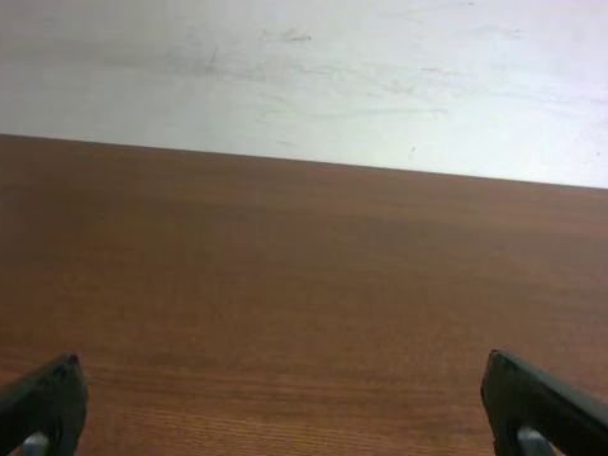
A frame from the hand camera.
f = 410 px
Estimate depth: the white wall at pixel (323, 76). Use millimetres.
565
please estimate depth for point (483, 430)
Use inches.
11
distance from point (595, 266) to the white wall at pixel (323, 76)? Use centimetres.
40
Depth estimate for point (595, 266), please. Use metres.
0.46
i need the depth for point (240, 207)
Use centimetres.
49
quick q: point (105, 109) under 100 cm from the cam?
Yep
